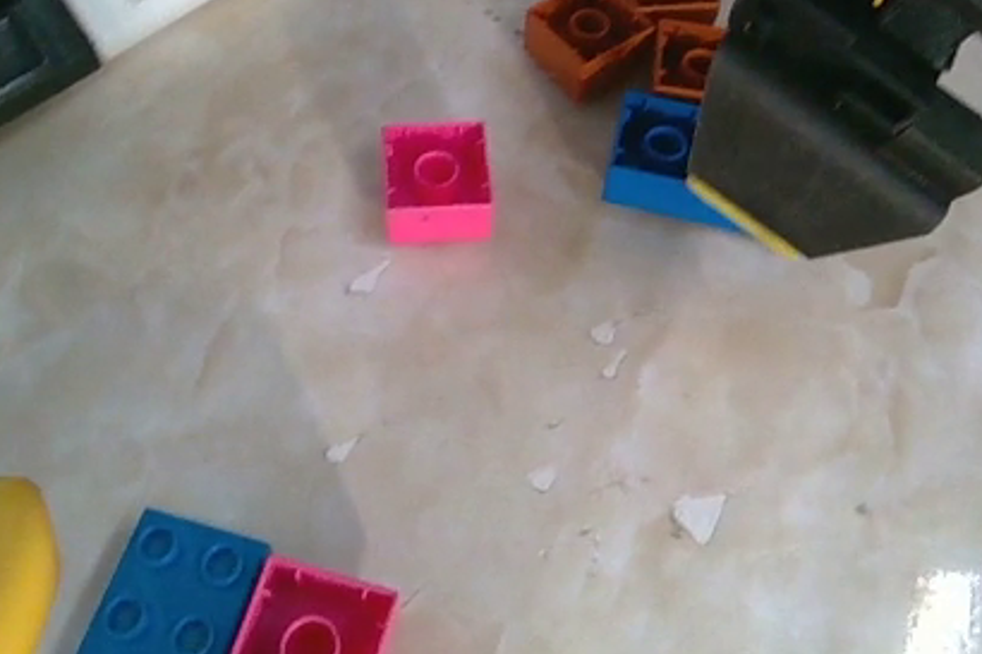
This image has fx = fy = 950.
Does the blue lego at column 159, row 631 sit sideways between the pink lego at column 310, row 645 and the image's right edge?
no
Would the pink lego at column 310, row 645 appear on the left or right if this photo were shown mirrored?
right
